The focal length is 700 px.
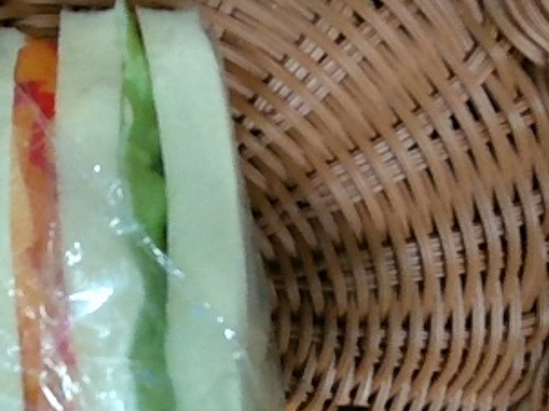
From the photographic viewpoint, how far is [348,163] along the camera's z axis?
0.157m

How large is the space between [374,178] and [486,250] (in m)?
0.031

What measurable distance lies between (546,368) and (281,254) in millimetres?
72

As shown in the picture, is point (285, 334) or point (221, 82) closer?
point (221, 82)

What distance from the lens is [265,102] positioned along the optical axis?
15.2cm

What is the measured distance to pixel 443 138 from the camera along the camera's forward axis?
0.501 feet

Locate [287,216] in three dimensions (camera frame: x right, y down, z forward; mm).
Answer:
(2, 2, 160)

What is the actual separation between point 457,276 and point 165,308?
8.1cm

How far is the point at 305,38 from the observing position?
14.7cm

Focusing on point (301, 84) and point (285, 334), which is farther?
point (285, 334)

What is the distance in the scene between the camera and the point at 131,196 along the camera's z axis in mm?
114

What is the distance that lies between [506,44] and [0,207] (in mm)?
102

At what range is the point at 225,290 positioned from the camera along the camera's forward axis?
11.1cm

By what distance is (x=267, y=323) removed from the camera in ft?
0.435

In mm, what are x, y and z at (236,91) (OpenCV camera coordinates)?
(-8, -25, 151)

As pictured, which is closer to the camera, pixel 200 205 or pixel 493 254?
pixel 200 205

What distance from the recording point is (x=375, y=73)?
149 mm

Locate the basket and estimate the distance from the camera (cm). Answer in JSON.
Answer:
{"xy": [486, 114], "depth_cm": 15.0}

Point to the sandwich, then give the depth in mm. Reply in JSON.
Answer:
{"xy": [113, 330], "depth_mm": 106}
